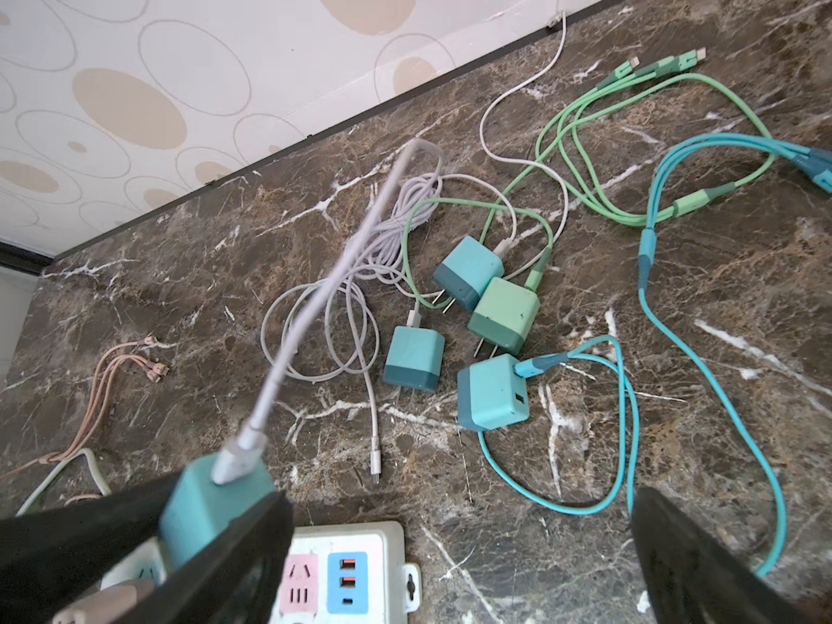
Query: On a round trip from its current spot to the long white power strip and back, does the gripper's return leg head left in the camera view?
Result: No
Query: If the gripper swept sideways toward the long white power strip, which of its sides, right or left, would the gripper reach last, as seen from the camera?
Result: Left
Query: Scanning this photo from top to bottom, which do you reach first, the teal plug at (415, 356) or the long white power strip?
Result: The teal plug
